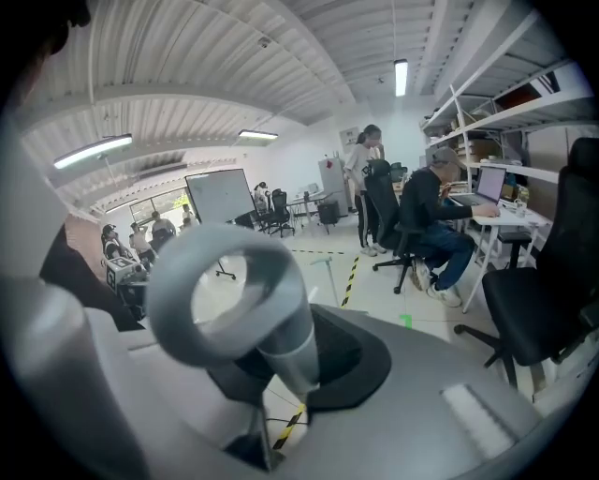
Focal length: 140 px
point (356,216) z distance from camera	3.40 m
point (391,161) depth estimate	2.79 m
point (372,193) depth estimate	1.10 m
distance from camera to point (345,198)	3.40 m
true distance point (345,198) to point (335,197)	0.26 m
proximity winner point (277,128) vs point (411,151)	point (411,151)
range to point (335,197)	3.47 m
